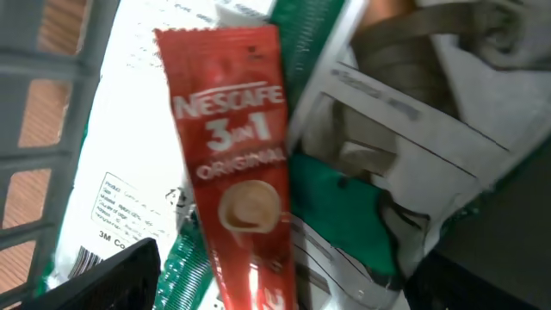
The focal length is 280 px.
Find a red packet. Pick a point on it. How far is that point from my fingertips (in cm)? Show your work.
Where the fingertips would meet: pixel (274, 254), depth ~ 9.5 cm
Red packet: pixel (222, 61), depth ~ 7.9 cm
Ahead = object depth - fingertip depth = 7.9 - 9.5 = -1.6 cm
Right of the fingertips ~ -1.5 cm
Down from the fingertips ~ -6.0 cm
Total distance = sqrt(ahead**2 + right**2 + down**2) = sqrt((-1.6)**2 + (-1.5)**2 + (-6.0)**2) = 6.4 cm
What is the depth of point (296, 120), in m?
0.090
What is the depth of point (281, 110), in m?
0.087
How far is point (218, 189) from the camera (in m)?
0.085
